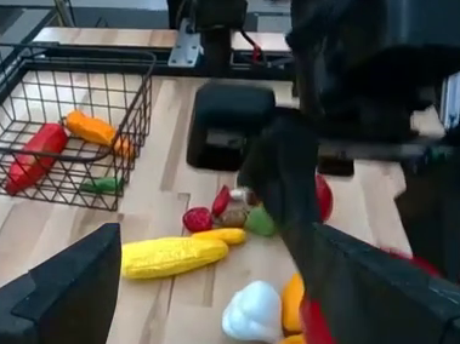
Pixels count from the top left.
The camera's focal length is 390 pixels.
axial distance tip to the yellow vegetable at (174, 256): 27 centimeters
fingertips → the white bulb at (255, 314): 27 centimeters
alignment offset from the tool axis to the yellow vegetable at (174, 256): 2 centimeters left and 17 centimeters down
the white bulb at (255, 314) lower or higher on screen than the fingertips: lower
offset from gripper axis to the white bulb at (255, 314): 6 centimeters right and 18 centimeters down
